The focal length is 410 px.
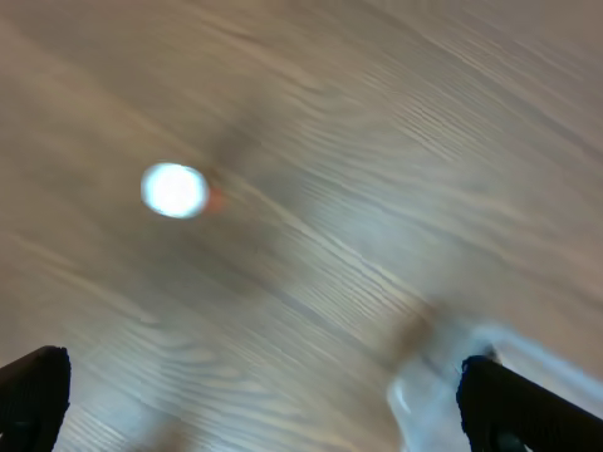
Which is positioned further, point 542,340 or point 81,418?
point 542,340

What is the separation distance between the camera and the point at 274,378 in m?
0.404

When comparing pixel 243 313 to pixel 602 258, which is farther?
pixel 602 258

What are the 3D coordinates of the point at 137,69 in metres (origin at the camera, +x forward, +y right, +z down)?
(0.381, -0.159, -0.152)

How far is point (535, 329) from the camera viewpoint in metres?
0.423

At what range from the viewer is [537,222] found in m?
0.419

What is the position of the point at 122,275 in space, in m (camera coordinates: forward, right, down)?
(0.387, -0.177, 0.049)

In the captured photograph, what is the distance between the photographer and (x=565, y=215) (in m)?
0.421

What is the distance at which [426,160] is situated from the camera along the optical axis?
408mm

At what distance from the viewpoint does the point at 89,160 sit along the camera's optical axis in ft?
1.249

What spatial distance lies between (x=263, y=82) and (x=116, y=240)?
21.1 cm

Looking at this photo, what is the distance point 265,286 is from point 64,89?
27.5 centimetres

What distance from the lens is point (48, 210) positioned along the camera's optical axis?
1.244 ft

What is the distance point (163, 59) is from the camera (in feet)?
1.257

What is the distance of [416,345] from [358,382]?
68mm

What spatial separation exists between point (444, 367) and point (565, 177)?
8.67 inches
